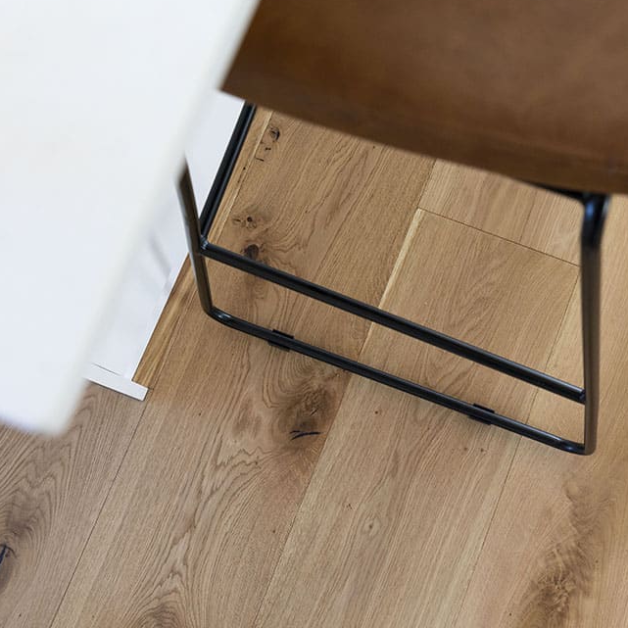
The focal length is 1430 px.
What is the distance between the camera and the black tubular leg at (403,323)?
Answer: around 1.43 metres
